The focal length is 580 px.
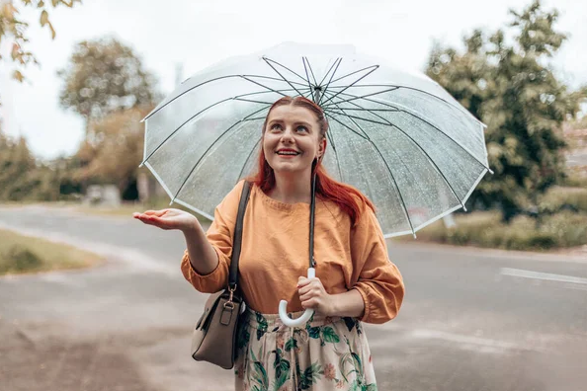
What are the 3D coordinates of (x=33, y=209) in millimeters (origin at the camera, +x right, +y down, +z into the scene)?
(-16688, 918, 36967)

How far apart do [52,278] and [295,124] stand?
8.89 meters

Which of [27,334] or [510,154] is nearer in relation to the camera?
[27,334]

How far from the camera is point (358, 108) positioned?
2370 mm

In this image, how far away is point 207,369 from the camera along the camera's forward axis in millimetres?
4923

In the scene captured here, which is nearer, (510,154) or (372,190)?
(372,190)

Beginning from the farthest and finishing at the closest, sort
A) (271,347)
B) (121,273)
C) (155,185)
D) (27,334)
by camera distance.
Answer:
(155,185), (121,273), (27,334), (271,347)

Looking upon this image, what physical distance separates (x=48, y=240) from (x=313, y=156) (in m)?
15.7

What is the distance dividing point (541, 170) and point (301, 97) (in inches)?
562

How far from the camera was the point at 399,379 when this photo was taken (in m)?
4.73

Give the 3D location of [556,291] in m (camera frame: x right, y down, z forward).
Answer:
(3.75, 1.37, 8.22)

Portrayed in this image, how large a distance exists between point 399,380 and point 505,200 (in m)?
11.6

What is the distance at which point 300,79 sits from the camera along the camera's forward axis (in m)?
2.30

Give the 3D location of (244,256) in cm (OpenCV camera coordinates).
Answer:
(-16, 20, 191)

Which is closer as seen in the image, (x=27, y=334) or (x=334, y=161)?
(x=334, y=161)

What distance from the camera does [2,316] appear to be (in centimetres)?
684

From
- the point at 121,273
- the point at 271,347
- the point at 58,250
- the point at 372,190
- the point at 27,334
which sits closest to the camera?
the point at 271,347

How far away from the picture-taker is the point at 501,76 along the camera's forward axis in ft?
48.5

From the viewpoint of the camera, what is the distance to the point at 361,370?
1966 millimetres

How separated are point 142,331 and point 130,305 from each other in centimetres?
143

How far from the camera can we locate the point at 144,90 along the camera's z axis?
48.1 m

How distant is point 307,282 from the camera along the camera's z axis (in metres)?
1.78

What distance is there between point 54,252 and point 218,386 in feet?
29.7
